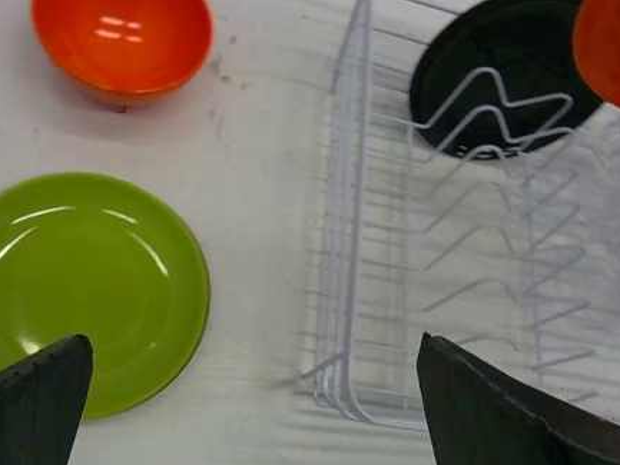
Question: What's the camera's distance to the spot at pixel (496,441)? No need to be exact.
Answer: around 4 in

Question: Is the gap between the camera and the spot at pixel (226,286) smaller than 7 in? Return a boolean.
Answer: false

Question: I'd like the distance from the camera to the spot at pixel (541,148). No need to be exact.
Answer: around 19 in

